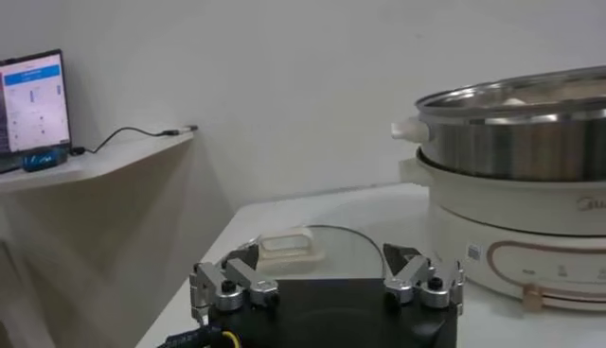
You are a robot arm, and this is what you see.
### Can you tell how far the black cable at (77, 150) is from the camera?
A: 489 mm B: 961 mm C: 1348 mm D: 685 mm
D

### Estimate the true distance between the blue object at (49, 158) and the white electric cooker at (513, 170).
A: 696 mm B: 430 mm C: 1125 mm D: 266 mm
A

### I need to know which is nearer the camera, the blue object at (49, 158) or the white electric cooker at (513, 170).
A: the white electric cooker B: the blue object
A

